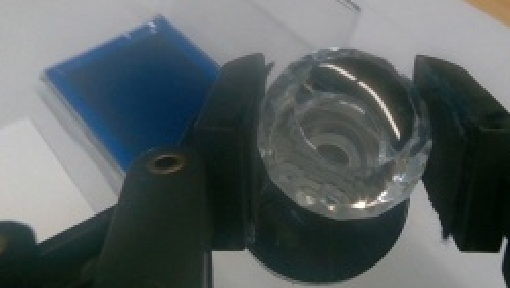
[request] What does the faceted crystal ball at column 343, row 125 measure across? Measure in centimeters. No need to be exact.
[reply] 3 centimeters wide.
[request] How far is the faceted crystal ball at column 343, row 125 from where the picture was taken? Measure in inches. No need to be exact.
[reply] Depth: 4 inches.
